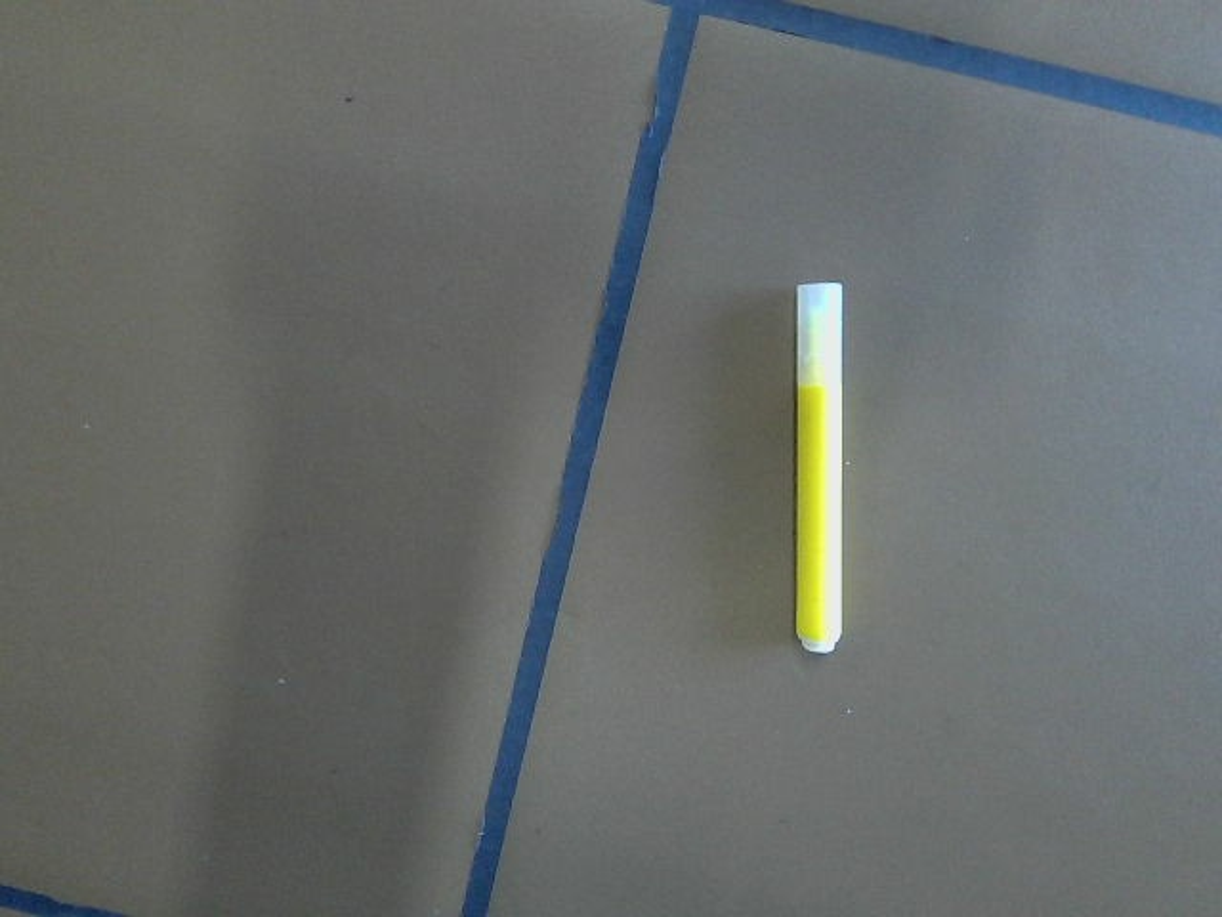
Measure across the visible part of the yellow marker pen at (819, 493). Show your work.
Physical size ≈ 13.4 cm
Edges: (819, 283), (819, 652)
Size in the image = 652 - 283 = 369 px
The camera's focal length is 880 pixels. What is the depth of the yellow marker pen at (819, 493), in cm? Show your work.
Depth = focal length × physical size / size in the image = 880 × 13.4 / 369 = 32.0 cm
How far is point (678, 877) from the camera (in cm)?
34.6
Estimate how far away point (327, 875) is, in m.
0.351
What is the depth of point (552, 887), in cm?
34.8
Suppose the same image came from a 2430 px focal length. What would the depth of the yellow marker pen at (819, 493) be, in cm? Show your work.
Depth = focal length × physical size / size in the image = 2430 × 13.4 / 369 = 88.2 cm
